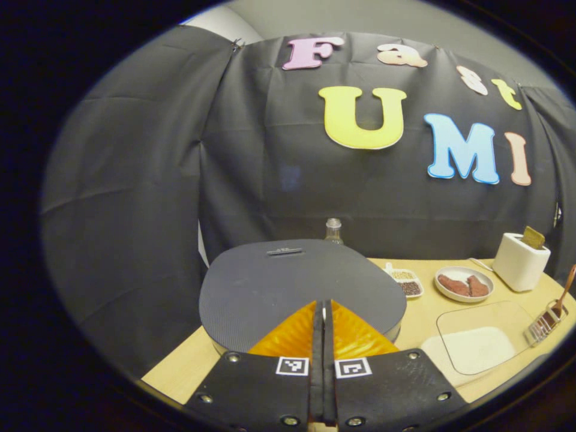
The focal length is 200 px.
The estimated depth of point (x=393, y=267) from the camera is 57.9 centimetres.
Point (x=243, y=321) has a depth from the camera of 15.7 centimetres.
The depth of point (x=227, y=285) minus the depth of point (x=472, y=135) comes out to -20.7 centimetres.
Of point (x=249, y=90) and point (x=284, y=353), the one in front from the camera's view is point (x=284, y=353).
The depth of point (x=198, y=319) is 74.7 centimetres.
